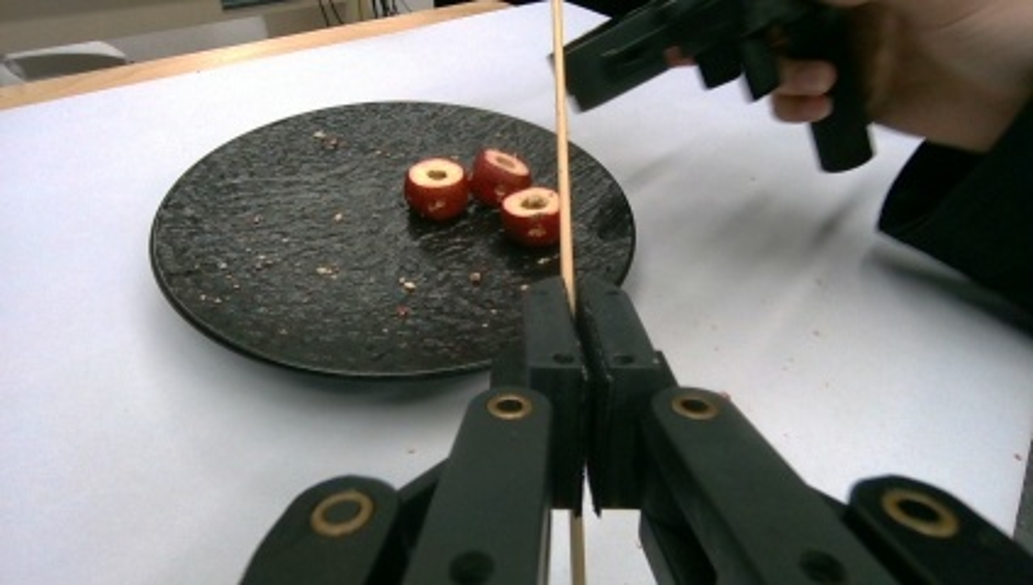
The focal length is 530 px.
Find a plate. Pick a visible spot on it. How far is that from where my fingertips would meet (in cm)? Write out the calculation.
Where the fingertips would meet: at (561, 327), depth: about 11.4 cm
Plate: at (347, 288), depth: about 21.5 cm
Forward = object depth - fingertip depth = 21.5 - 11.4 = 10.1 cm
Right of the fingertips: about -7.9 cm
Down from the fingertips: about -0.9 cm
Distance = sqrt(forward^2 + right^2 + down^2) = sqrt(10.1^2 + (-7.9)^2 + (-0.9)^2) = 12.9 cm
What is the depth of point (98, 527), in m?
0.151
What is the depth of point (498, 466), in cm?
6.0
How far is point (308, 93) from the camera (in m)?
0.365
